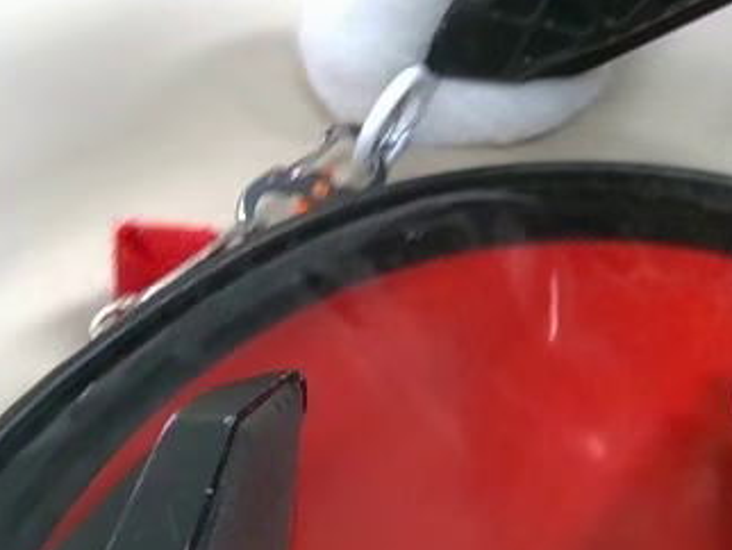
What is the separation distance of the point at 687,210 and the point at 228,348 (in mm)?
70

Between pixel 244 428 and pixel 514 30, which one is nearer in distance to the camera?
pixel 244 428

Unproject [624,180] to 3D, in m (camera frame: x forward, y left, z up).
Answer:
(0.135, -0.039, 0.014)

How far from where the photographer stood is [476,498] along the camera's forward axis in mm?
106

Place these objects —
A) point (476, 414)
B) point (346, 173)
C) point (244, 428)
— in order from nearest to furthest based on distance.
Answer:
point (244, 428)
point (476, 414)
point (346, 173)

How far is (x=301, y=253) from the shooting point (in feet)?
0.420

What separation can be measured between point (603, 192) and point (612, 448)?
0.140 ft

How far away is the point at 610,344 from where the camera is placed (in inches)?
4.72

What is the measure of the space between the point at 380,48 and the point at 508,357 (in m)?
0.065

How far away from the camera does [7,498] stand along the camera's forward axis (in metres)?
0.104

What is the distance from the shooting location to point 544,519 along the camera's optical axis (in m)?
0.104

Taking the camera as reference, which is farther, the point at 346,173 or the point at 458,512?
the point at 346,173

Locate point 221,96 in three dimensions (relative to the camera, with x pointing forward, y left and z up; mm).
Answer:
(192, 29, 37)

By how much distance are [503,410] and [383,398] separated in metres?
0.016

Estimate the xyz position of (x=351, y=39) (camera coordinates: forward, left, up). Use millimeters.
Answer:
(159, 2, 41)

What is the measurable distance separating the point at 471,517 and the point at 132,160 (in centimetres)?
10.6

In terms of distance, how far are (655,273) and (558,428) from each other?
30 millimetres

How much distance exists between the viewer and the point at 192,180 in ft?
0.564

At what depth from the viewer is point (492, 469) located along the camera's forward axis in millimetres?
109

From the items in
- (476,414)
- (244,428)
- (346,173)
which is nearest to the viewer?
(244,428)

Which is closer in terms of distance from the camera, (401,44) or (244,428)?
(244,428)

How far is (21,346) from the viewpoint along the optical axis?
0.143m

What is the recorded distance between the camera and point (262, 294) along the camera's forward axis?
4.93 inches
